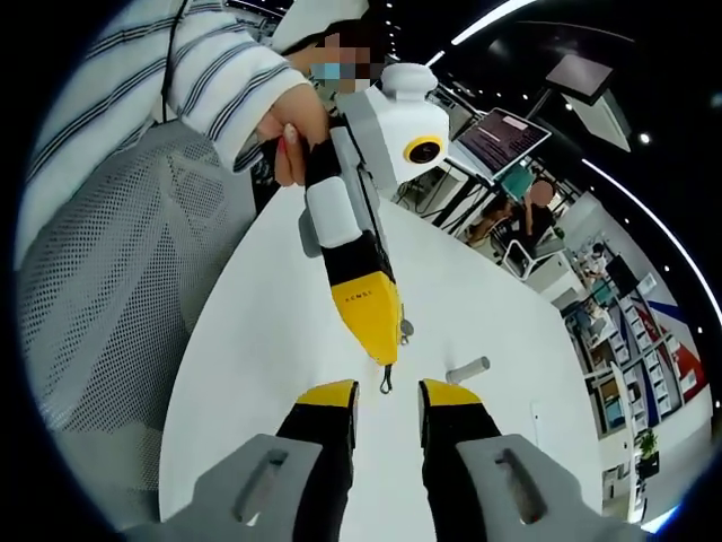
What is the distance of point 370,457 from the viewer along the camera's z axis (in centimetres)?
18.9

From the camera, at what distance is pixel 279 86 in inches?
4.36

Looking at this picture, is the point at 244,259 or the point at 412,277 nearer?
the point at 244,259

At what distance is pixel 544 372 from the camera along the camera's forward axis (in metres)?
0.47

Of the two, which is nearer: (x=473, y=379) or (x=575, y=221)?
(x=473, y=379)

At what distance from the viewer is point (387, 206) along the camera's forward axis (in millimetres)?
534

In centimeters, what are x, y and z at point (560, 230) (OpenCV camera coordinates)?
(309.6, -75.0, 309.4)

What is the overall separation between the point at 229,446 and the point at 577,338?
4.63 m

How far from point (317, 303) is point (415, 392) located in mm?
164

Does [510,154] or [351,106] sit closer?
[351,106]

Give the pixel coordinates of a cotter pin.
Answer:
[387,379]

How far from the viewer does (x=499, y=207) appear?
6.805 ft

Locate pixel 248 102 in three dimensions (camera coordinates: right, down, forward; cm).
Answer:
(-8.3, -11.3, 10.8)

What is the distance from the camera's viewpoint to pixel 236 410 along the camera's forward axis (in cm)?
15.9

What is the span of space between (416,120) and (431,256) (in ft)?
1.28

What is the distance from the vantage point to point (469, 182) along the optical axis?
76.1cm

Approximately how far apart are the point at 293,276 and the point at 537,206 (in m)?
2.26

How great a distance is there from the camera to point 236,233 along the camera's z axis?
282 mm
